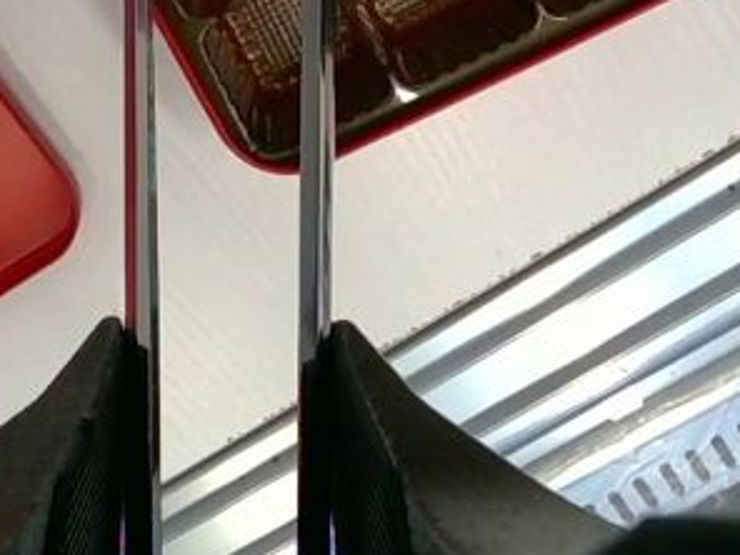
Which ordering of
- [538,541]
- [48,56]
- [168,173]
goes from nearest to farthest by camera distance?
[538,541], [48,56], [168,173]

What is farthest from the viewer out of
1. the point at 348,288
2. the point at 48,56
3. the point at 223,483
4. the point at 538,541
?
the point at 223,483

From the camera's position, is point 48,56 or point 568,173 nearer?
point 48,56

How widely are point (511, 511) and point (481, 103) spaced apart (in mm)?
257

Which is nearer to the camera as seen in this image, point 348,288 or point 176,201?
point 176,201

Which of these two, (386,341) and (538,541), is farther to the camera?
(386,341)

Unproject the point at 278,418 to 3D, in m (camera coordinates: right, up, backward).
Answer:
(-0.035, -0.053, -0.375)

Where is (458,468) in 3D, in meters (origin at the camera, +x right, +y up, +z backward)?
(0.008, -0.018, -0.094)

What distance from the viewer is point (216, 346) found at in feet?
1.17

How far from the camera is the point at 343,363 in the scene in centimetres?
12.4

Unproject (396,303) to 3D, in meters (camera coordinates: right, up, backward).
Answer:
(0.009, -0.009, -0.357)

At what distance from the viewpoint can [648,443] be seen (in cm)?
39.8

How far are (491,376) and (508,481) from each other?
287 millimetres

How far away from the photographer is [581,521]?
0.08 metres

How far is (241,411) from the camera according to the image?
0.37 meters

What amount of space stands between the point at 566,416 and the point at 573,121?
0.386 feet

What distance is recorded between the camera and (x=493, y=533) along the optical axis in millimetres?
76

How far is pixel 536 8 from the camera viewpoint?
0.860 feet

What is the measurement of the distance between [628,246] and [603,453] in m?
0.09

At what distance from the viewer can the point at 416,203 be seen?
34.0 cm

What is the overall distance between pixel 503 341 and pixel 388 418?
10.53 inches

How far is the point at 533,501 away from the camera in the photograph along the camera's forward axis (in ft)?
0.28

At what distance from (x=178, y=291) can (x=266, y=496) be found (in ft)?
0.32
